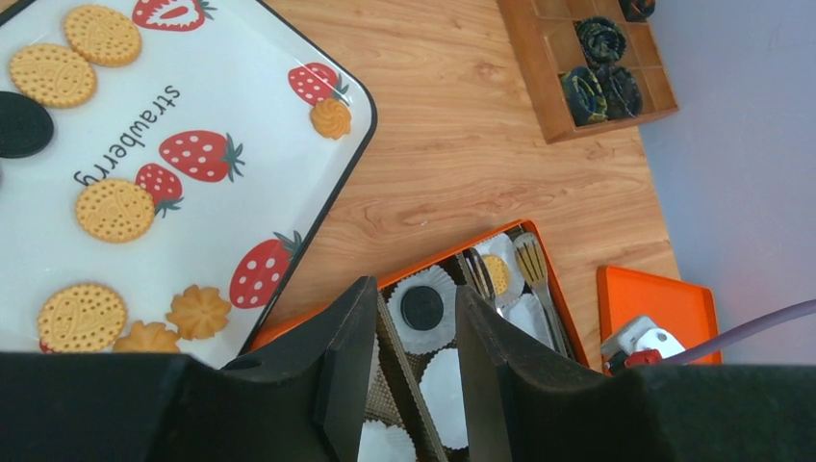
- If a robot used the cookies's position as its estimate of where the golden cookie at (495,274) is, which way would that estimate be off in the image, right or left? Answer in JSON.
- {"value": "left"}
- For the golden cookie at (495,274) to have a larger x coordinate than the cookies, which way must the x-axis increase across the image: right or left? Answer in JSON.
- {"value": "right"}
- If the golden cookie at (495,274) and the cookies swapped places, would the golden cookie at (495,274) look bigger to the camera afterward? Answer in JSON.
- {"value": "yes"}
